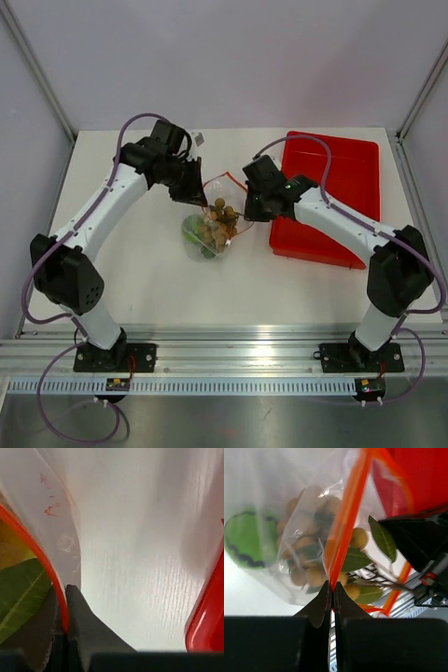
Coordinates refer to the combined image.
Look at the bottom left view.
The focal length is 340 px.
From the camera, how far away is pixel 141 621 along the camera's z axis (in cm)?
29.1

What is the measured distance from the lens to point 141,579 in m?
0.279

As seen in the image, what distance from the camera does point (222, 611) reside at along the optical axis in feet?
0.643

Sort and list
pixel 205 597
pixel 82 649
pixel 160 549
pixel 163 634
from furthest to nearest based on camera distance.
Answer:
pixel 163 634, pixel 160 549, pixel 205 597, pixel 82 649

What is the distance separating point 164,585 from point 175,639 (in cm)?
4.7

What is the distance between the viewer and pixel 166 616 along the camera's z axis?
11.22 inches

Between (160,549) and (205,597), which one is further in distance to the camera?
(160,549)

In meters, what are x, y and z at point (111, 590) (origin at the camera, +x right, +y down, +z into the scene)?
(-0.001, 0.025, 0.286)

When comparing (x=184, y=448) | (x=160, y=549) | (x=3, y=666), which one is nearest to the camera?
(x=3, y=666)

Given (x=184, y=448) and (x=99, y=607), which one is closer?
(x=184, y=448)

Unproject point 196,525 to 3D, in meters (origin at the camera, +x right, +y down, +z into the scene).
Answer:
(0.061, -0.025, 0.258)

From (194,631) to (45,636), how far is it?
132mm

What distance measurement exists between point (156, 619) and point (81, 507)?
0.110 meters

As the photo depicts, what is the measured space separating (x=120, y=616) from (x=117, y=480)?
0.112m

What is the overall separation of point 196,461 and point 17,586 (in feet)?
0.556

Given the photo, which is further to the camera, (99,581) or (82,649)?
(99,581)

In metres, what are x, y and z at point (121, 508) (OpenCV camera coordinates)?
(0.006, -0.040, 0.263)

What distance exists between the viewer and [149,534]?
0.873 ft

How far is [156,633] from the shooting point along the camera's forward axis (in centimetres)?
29.2

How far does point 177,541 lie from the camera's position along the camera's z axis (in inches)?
10.42

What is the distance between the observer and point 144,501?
0.259 metres

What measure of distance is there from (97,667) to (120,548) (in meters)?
0.240

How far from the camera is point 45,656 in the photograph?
74mm
